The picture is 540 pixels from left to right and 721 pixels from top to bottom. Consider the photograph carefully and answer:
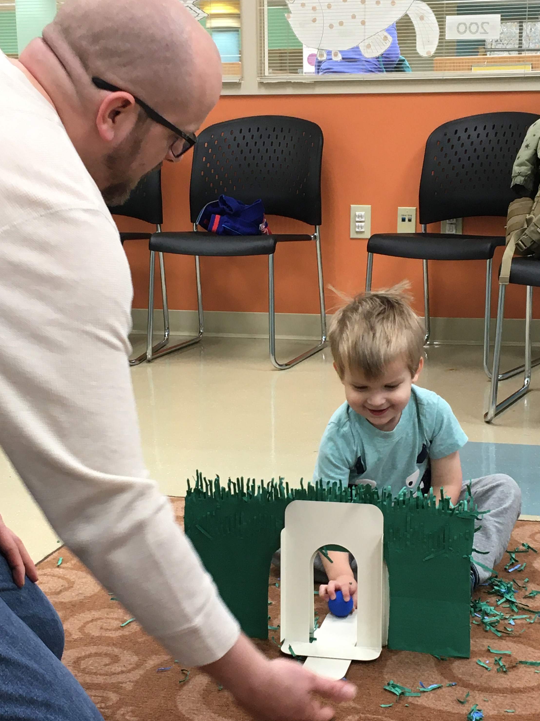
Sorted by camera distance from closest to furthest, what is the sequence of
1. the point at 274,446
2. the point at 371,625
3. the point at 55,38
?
the point at 55,38
the point at 371,625
the point at 274,446

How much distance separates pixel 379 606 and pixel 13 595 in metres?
0.52

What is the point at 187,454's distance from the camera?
2465mm

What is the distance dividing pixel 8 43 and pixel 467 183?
2.24 m

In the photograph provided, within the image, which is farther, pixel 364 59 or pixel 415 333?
pixel 364 59

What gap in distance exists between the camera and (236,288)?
425cm

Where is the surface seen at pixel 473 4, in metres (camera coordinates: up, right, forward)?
(1.40, 0.80, 3.80)

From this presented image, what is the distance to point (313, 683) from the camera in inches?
39.4

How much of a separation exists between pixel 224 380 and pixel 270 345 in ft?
0.92

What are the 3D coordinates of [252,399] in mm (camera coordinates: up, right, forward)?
(-128, -55, 3104)

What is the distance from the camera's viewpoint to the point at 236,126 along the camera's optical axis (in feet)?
13.0

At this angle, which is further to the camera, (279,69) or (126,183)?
(279,69)

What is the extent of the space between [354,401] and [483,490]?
33 cm

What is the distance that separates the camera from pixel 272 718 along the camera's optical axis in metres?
0.97

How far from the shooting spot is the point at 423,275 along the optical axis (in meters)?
3.96

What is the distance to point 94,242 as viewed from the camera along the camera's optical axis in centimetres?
81

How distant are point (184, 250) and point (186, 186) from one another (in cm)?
77

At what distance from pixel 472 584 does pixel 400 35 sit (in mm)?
2846

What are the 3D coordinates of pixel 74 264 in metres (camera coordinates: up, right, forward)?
(0.08, -0.16, 0.79)

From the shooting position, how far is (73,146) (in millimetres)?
899

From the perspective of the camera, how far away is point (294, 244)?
4.16 metres

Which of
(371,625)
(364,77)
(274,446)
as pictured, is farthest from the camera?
(364,77)
